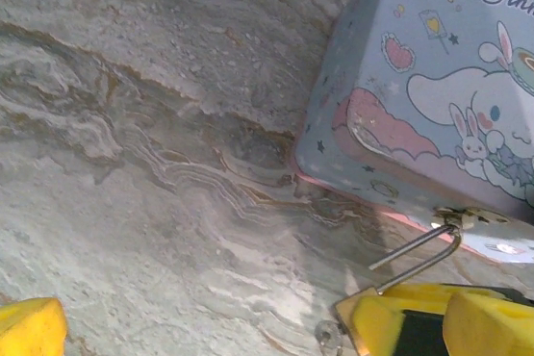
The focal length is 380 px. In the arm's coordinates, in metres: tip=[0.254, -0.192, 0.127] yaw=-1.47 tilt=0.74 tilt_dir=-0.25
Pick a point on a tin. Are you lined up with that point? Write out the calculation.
Tin: at (416, 89)
Going straight down, the gripper lands at: (189, 291)
Offset right in the picture ≈ 0.087 m
Offset up in the picture ≈ 0.090 m
Picture right, in the arm's axes = (cos(yaw), sin(yaw)) = (cos(-1.47), sin(-1.47)) = (0.101, -0.995)
Picture up, in the arm's axes = (-sin(yaw), cos(yaw)) = (0.995, 0.101)
Move = offset right * picture right + offset up * picture up = 0.087 * (0.101, -0.995) + 0.090 * (0.995, 0.101) = (0.098, -0.077) m
New position = tip + move = (0.254, -0.192) + (0.098, -0.077) = (0.352, -0.269) m
Length of the move = sqrt(0.098^2 + (-0.077)^2) = 0.125 m
Lined up (within 0.02 m)? 0.125 >= 0.02, so no
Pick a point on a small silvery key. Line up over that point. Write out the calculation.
Small silvery key: at (328, 339)
Going straight down, the gripper lands at: (189, 291)
Offset right in the picture ≈ 0.080 m
Offset up in the picture ≈ -0.027 m
Picture right, in the arm's axes = (cos(yaw), sin(yaw)) = (cos(-1.47), sin(-1.47)) = (0.101, -0.995)
Picture up, in the arm's axes = (-sin(yaw), cos(yaw)) = (0.995, 0.101)
Move = offset right * picture right + offset up * picture up = 0.080 * (0.101, -0.995) + (-0.027) * (0.995, 0.101) = (-0.019, -0.082) m
New position = tip + move = (0.254, -0.192) + (-0.019, -0.082) = (0.235, -0.274) m
Length of the move = sqrt((-0.019)^2 + (-0.082)^2) = 0.084 m
Lined up to begin with (within 0.02 m)? 0.084 >= 0.02, so no
